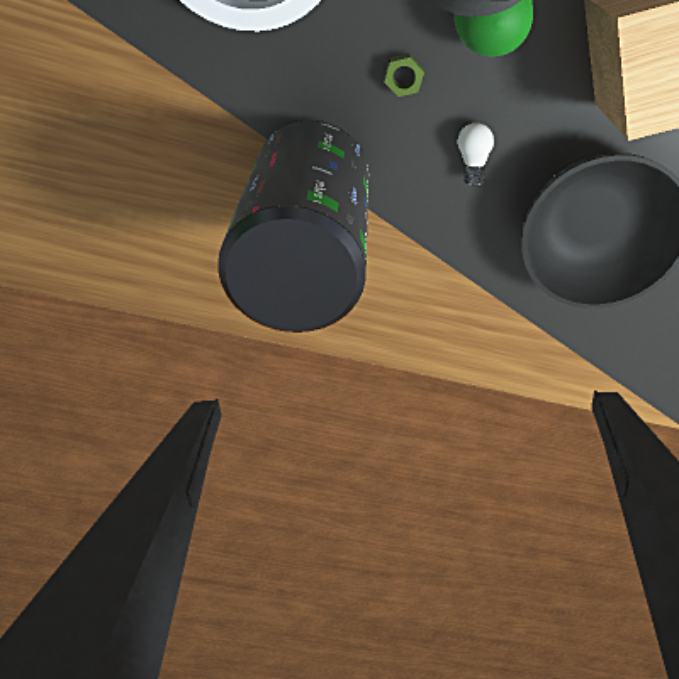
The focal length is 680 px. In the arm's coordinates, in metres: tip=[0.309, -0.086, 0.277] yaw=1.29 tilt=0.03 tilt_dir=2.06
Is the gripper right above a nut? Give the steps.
Nut: at (411, 84)
Spot straight below the gripper: (389, 86)
Offset right in the image ~ 0.012 m
Offset up in the image ~ -0.001 m
Image right, in the arm's axes = (cos(yaw), sin(yaw)) = (cos(1.29), sin(1.29)) = (0.277, 0.961)
Image up, in the arm's axes = (-sin(yaw), cos(yaw)) = (-0.961, 0.277)
Move = offset right * image right + offset up * image up = 0.012 * (0.277, 0.961) + (-0.001) * (-0.961, 0.277) = (0.004, 0.011) m
Target = tip + move = (0.309, -0.086) + (0.004, 0.011) = (0.313, -0.075) m
Distance to move = sqrt(0.004**2 + 0.011**2) = 0.012 m
Lined up (within 0.02 m)? 0.012 < 0.02, so yes
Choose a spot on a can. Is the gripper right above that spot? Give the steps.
Can: at (299, 230)
Spot straight below the gripper: (389, 86)
Offset right in the image ~ -0.041 m
Offset up in the image ~ -0.030 m
Image right, in the arm's axes = (cos(yaw), sin(yaw)) = (cos(1.29), sin(1.29)) = (0.277, 0.961)
Image up, in the arm's axes = (-sin(yaw), cos(yaw)) = (-0.961, 0.277)
Move = offset right * image right + offset up * image up = -0.041 * (0.277, 0.961) + (-0.030) * (-0.961, 0.277) = (0.017, -0.048) m
Target = tip + move = (0.309, -0.086) + (0.017, -0.048) = (0.326, -0.134) m
Distance to move = sqrt(0.017**2 + (-0.048)**2) = 0.051 m
Lined up (within 0.02 m)? 0.051 >= 0.02, so no
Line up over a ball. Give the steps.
Ball: at (496, 29)
Spot straight below the gripper: (389, 86)
Offset right in the image ~ 0.051 m
Offset up in the image ~ 0.035 m
Image right, in the arm's axes = (cos(yaw), sin(yaw)) = (cos(1.29), sin(1.29)) = (0.277, 0.961)
Image up, in the arm's axes = (-sin(yaw), cos(yaw)) = (-0.961, 0.277)
Move = offset right * image right + offset up * image up = 0.051 * (0.277, 0.961) + 0.035 * (-0.961, 0.277) = (-0.020, 0.059) m
Target = tip + move = (0.309, -0.086) + (-0.020, 0.059) = (0.289, -0.027) m
Distance to move = sqrt((-0.020)**2 + 0.059**2) = 0.062 m
Lined up before moving (within 0.02 m)? 0.062 >= 0.02, so no
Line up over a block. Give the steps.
Block: at (671, 50)
Spot straight below the gripper: (389, 86)
Offset right in the image ~ 0.132 m
Offset up in the image ~ 0.028 m
Image right, in the arm's axes = (cos(yaw), sin(yaw)) = (cos(1.29), sin(1.29)) = (0.277, 0.961)
Image up, in the arm's axes = (-sin(yaw), cos(yaw)) = (-0.961, 0.277)
Move = offset right * image right + offset up * image up = 0.132 * (0.277, 0.961) + 0.028 * (-0.961, 0.277) = (0.010, 0.135) m
Target = tip + move = (0.309, -0.086) + (0.010, 0.135) = (0.319, 0.049) m
Distance to move = sqrt(0.010**2 + 0.135**2) = 0.135 m
Lined up before moving (within 0.02 m)? 0.135 >= 0.02, so no
